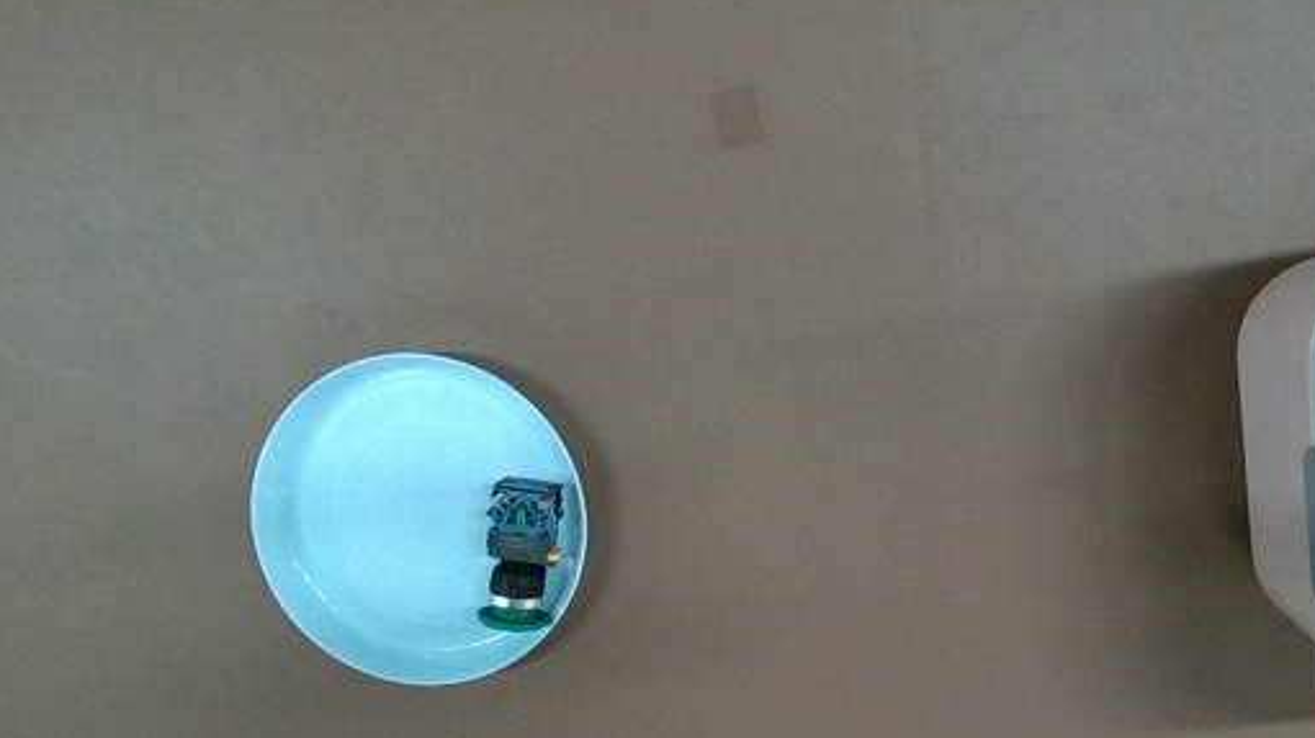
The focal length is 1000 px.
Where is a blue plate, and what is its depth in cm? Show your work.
Pixel: (377, 474)
Endpoints: (297, 399), (539, 641)
Size in pixels = sqrt((539 - 297)^2 + (641 - 399)^2) = 342 px
True size: about 18.4 cm
Distance from the camera = focal length * true size / size in pixels = 1000 * 18.4 / 342 = 53.8 cm
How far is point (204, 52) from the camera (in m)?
0.52
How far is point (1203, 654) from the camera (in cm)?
54.6
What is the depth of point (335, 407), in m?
0.54
